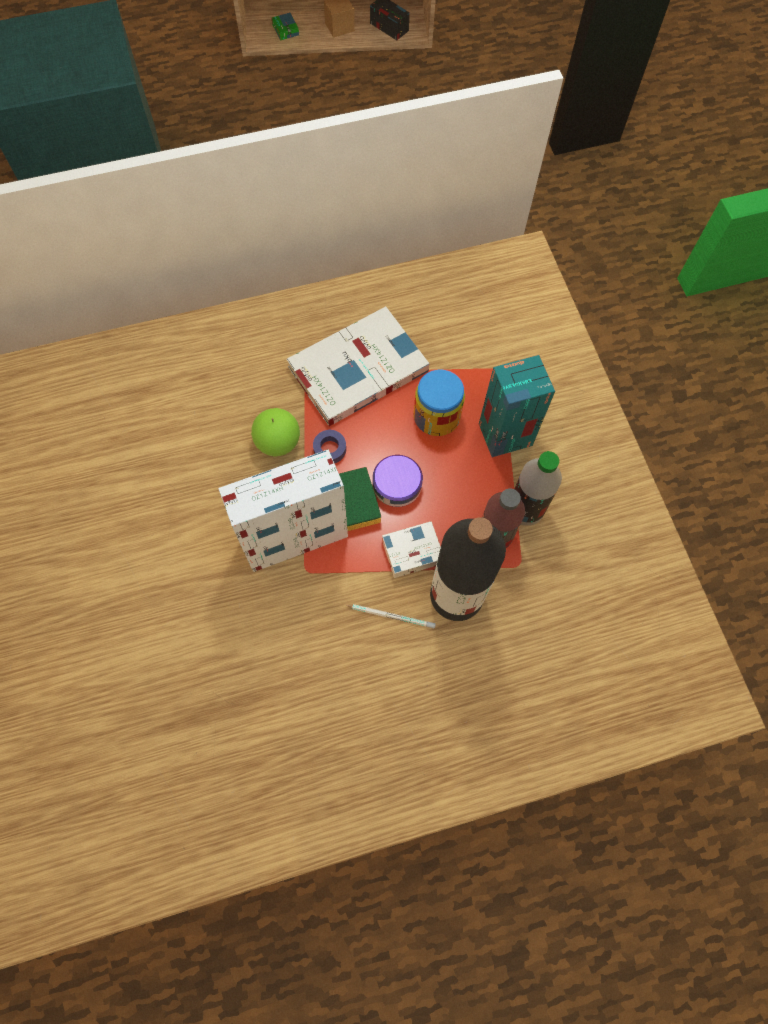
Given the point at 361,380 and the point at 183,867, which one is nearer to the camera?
the point at 183,867

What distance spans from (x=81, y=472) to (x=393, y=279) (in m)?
0.677

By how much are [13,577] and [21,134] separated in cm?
148.7

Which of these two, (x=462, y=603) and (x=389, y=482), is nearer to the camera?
(x=462, y=603)

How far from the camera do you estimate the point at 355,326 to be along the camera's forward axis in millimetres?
1468

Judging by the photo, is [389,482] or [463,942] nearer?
[389,482]

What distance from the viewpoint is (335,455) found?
4.527 feet

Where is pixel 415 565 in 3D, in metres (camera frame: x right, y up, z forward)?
(0.051, -0.087, 1.301)

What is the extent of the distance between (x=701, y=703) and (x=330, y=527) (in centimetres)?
64.2

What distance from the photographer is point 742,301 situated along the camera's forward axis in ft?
8.059

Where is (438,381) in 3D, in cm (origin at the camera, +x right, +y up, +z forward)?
(9.1, 21.9, 134.7)

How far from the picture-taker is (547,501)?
1.265 metres

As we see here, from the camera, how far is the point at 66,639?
1.279 m

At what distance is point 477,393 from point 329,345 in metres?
0.281

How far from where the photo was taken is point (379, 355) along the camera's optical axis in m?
1.446

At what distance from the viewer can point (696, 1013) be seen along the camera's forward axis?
1.763 m

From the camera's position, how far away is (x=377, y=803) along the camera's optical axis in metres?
1.195
